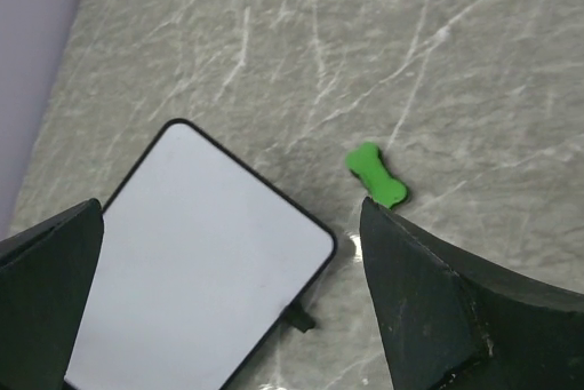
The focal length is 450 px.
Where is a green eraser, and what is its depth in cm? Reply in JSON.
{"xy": [386, 190], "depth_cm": 43.6}
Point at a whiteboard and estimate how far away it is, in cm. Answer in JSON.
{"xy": [208, 253], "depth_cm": 44.4}
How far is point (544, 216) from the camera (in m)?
0.375
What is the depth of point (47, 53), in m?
0.932
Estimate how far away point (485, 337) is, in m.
0.073
